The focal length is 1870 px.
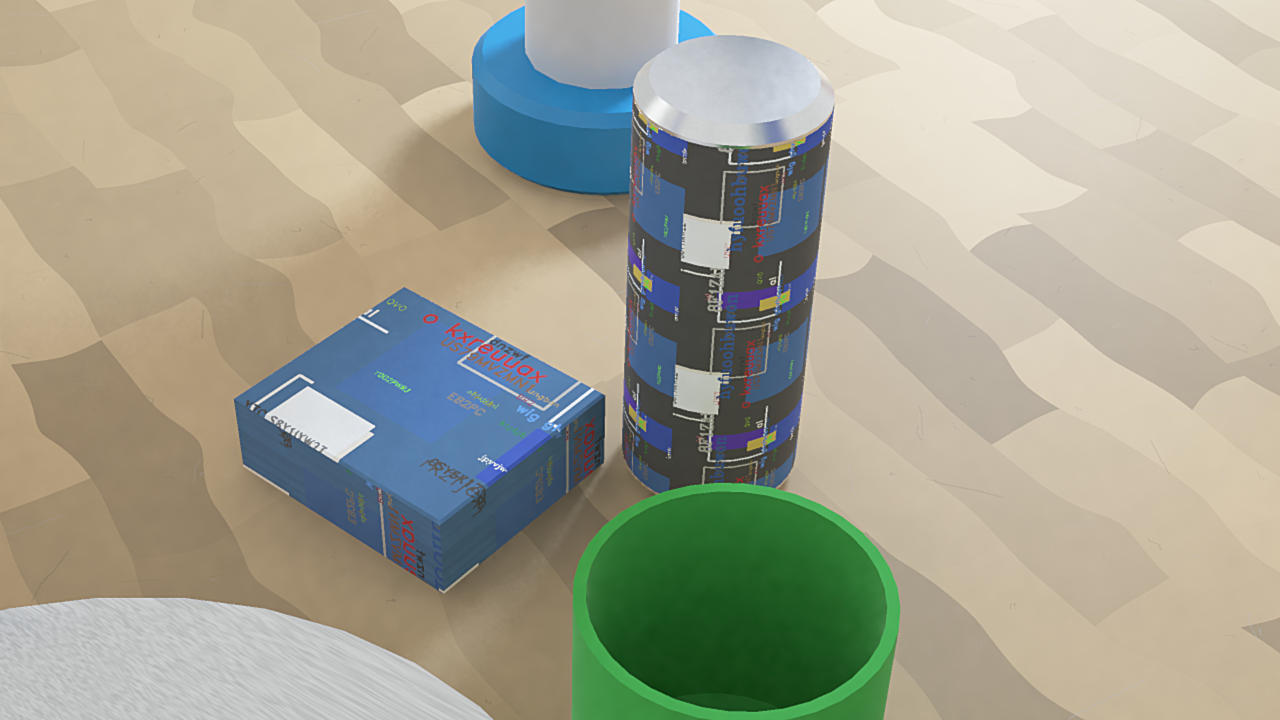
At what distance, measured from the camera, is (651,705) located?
15.66 inches

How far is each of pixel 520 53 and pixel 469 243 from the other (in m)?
0.081

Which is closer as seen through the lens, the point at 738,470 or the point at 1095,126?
the point at 738,470

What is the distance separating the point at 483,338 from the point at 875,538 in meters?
0.133

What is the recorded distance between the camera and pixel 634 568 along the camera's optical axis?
1.483ft

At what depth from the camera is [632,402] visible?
1.781 ft

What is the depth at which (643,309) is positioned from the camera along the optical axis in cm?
51.6

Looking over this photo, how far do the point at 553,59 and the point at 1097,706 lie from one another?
1.000 ft

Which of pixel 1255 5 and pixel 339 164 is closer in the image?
pixel 339 164

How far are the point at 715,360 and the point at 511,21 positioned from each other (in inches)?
9.56

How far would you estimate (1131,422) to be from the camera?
591 millimetres

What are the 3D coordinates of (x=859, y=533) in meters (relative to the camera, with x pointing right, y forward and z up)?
(0.052, 0.438, -0.041)

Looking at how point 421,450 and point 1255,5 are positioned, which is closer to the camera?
point 421,450

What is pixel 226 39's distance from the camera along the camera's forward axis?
29.92 inches

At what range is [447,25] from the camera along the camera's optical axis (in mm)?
774

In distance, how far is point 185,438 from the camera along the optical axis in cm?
57.2

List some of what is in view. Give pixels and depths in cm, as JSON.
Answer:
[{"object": "box", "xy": [422, 435], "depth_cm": 53.3}]

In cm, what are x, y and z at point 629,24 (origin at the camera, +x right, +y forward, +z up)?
(-0.4, 65.6, 11.8)
